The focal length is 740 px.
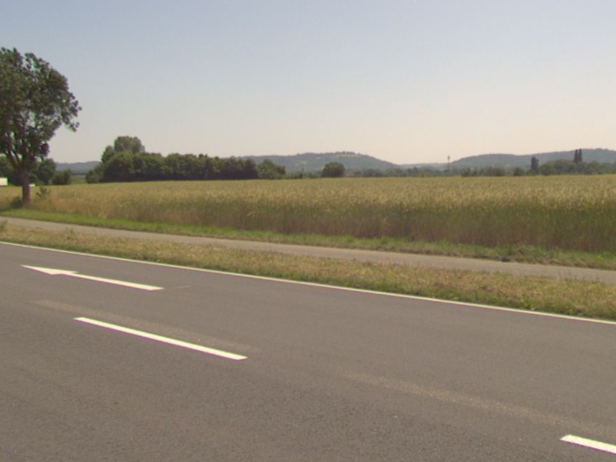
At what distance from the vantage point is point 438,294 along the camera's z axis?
34.5ft

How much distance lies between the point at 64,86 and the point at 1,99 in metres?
4.68

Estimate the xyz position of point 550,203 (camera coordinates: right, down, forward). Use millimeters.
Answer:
(5637, -608, 16921)

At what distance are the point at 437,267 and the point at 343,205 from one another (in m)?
8.07

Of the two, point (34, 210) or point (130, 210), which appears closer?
point (130, 210)

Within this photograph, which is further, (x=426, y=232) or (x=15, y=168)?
(x=15, y=168)

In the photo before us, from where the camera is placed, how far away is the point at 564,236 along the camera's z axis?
54.6 ft

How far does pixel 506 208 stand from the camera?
17.8 metres

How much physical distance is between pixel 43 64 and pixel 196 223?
20.9 meters

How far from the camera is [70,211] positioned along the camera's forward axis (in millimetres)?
39094

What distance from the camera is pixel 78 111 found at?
4536cm

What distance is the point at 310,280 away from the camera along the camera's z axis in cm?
1221

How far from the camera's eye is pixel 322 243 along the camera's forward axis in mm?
20047

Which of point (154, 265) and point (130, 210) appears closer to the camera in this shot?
point (154, 265)

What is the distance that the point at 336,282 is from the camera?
38.8 feet

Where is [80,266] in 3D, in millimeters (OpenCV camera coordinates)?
(-4455, 673, 14791)

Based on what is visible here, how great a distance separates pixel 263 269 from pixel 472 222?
24.4 feet

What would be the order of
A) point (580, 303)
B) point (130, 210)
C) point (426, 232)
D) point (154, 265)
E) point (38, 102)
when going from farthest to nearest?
point (38, 102), point (130, 210), point (426, 232), point (154, 265), point (580, 303)

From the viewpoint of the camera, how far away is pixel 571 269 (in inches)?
558

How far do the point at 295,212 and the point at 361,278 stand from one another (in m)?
11.9

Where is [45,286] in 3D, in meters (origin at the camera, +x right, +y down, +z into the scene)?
(-4.08, 0.82, 11.81)

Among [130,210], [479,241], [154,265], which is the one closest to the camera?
[154,265]

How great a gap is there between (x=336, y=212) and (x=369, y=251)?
4271mm
